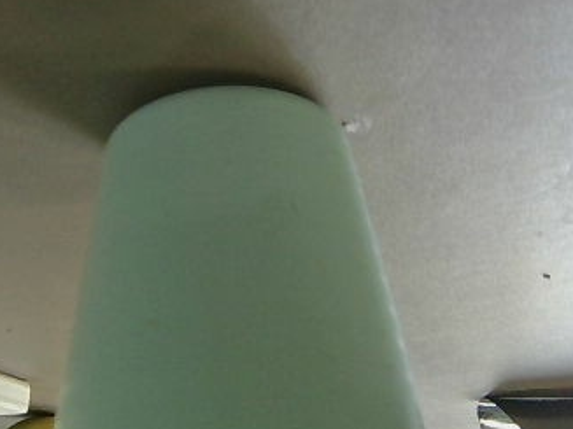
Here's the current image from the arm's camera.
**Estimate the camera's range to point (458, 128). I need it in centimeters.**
19.9cm

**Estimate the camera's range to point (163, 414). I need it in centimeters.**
13.0cm

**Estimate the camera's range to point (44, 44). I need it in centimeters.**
15.7cm

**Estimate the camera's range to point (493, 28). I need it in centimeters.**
16.0cm

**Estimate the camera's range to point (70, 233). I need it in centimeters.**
25.1cm

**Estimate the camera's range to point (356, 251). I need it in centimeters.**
15.9cm

